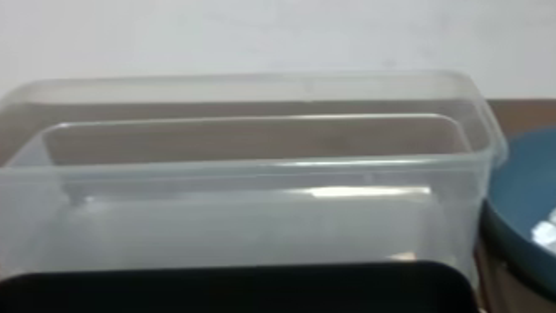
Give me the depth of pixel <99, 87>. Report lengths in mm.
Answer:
Close to 427 mm.
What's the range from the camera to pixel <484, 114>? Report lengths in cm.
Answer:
Close to 31.7 cm.
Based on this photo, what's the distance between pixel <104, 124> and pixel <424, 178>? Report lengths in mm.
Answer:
Straight line: 258 mm.
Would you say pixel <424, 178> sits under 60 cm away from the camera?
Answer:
Yes.
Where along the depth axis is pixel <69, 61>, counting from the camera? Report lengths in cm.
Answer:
The depth is 64.3 cm.
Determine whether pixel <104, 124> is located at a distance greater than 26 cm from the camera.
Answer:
Yes.
